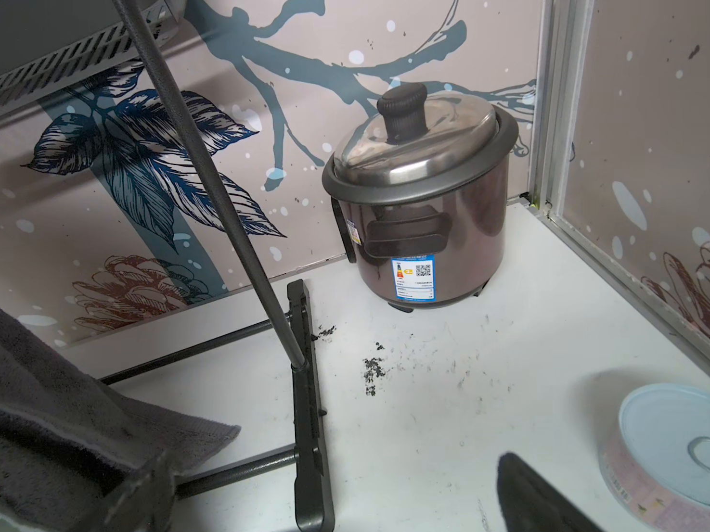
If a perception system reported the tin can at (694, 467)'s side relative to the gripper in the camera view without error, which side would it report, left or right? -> right
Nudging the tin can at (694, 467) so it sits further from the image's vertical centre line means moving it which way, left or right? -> right
